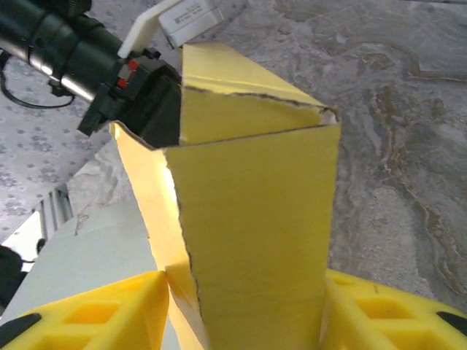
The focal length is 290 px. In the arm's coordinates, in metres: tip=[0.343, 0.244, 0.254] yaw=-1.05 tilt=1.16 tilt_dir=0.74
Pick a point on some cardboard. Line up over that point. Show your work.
Cardboard: at (236, 200)
Spot straight below the gripper: (237, 283)
Gap right in the picture ~ 0.022 m
Gap up in the picture ~ 0.001 m
Picture right, in the arm's axes = (cos(yaw), sin(yaw)) = (cos(-1.05), sin(-1.05)) = (0.498, -0.867)
Picture up, in the arm's axes = (-sin(yaw), cos(yaw)) = (0.867, 0.498)
Move = gap right * picture right + gap up * picture up = 0.022 * (0.498, -0.867) + 0.001 * (0.867, 0.498) = (0.012, -0.019) m
New position = tip + move = (0.343, 0.244) + (0.012, -0.019) = (0.355, 0.225) m
Distance to move = sqrt(0.012**2 + (-0.019)**2) = 0.022 m
Lined up before moving (within 0.02 m)? 0.022 >= 0.02, so no
